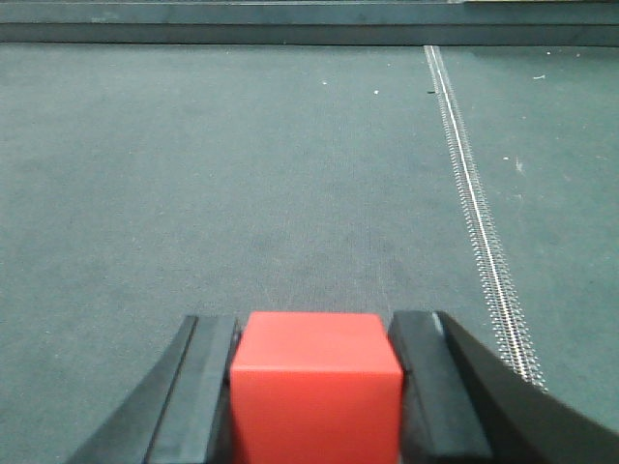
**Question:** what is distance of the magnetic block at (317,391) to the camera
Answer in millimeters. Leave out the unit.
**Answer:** 88

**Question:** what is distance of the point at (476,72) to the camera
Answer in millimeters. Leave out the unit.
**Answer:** 808

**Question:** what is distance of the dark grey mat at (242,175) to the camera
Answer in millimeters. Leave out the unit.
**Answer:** 603

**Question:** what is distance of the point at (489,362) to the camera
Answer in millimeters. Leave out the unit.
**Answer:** 88

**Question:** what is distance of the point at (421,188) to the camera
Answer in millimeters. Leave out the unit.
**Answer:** 571

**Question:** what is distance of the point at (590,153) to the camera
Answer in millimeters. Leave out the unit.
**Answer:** 619

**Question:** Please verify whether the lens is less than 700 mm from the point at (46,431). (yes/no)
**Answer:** Yes.

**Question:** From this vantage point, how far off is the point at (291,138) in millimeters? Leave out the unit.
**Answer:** 669

